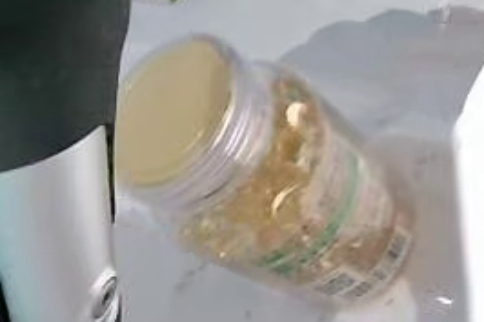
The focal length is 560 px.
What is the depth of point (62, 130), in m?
0.06
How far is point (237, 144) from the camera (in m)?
0.13
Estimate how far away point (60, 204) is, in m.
0.07
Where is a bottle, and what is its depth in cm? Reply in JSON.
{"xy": [235, 155], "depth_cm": 13.1}
